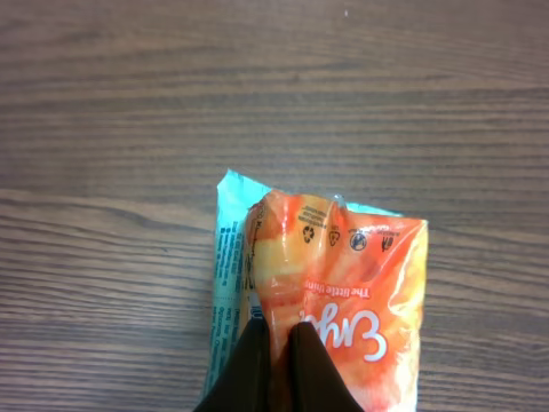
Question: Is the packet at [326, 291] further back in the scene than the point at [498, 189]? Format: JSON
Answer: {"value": false}

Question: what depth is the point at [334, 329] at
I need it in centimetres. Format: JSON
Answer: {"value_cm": 9.0}

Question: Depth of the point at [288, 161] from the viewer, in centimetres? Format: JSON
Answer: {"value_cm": 24.5}

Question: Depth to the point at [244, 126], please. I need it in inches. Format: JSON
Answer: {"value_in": 9.8}

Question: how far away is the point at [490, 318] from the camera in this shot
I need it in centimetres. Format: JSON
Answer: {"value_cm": 23.0}

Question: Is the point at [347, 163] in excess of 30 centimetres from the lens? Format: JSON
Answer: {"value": false}

